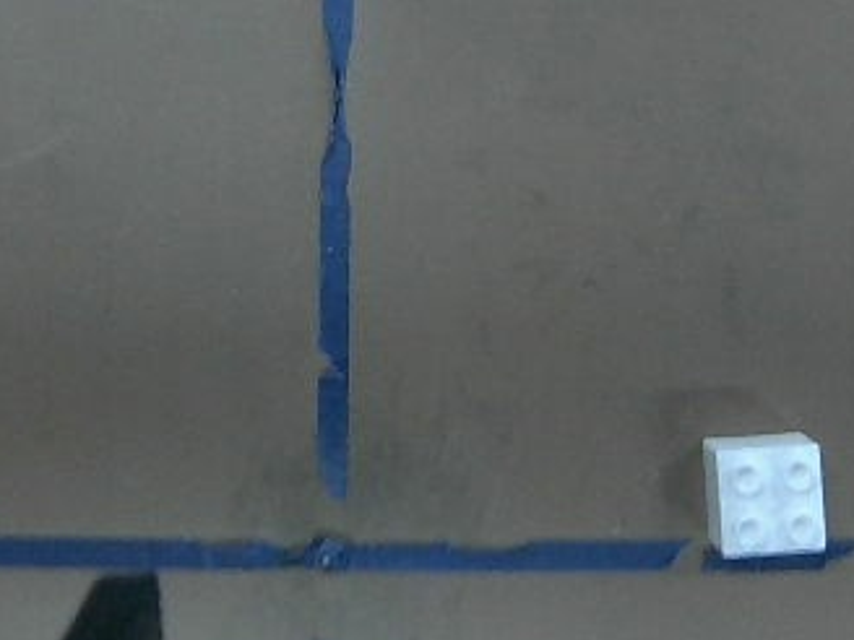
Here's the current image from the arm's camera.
> sideways move needed to align with the block (centimeters)? Format: JSON Positive means left.
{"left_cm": -8.6}
> find the forward offset of the block from the fingertips along the gripper's pointing direction
Use centimeters. Format: JSON
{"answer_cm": 20.1}
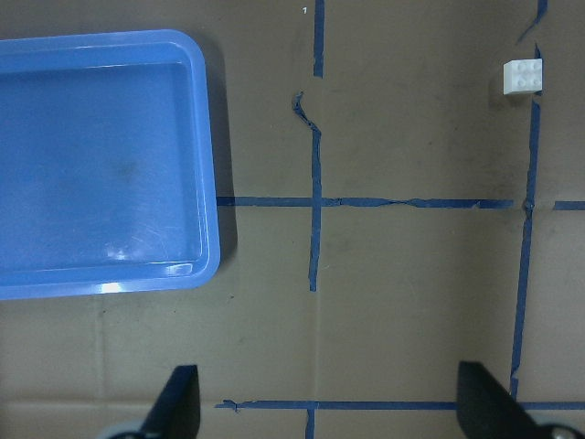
> sideways move needed to align with the block (centimeters)? Format: JSON Use signs: + is left.
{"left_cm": -22.3}
> find the forward offset of the block from the fingertips along the gripper's pointing direction
Use centimeters. Format: JSON
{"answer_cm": 29.8}
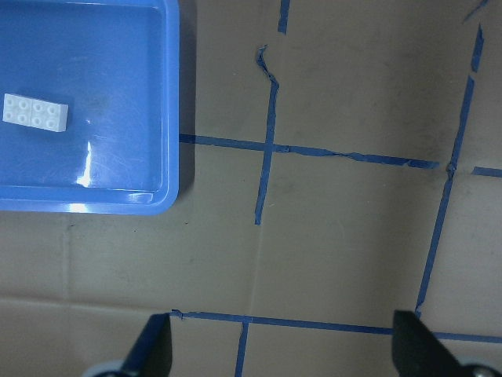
> sideways move needed to align with the block (centimeters)? Format: JSON Use signs: + is left.
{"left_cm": 27.9}
> find the forward offset of the block from the fingertips along the gripper's pointing direction
Use centimeters. Format: JSON
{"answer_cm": 27.3}
